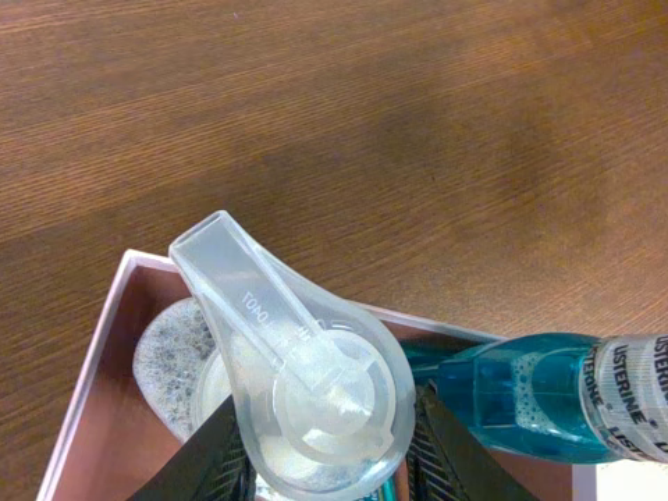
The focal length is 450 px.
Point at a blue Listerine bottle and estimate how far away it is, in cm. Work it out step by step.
Location: (561, 397)
Endpoints: (596, 338), (596, 462)
Size in pixels = 462 - 338 = 124 px
Actual size ≈ 3.3 cm
Depth = focal length * actual size / size in pixels = 450 * 3.3 / 124 = 12.0 cm
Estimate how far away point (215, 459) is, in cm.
6.6
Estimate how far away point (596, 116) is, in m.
0.370
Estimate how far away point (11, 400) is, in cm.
21.0
